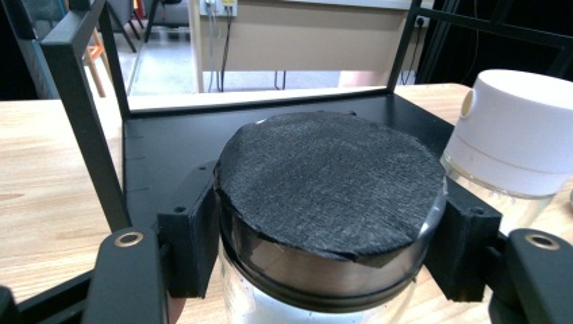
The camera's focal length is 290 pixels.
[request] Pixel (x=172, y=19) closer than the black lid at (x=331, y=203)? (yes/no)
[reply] No
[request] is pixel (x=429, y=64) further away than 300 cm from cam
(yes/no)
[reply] No
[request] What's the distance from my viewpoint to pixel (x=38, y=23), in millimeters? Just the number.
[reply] 1097
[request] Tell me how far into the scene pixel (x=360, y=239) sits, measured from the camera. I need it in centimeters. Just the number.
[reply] 5.7
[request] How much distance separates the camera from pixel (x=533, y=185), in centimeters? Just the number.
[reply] 14.8
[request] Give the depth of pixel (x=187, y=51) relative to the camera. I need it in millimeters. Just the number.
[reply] 2822
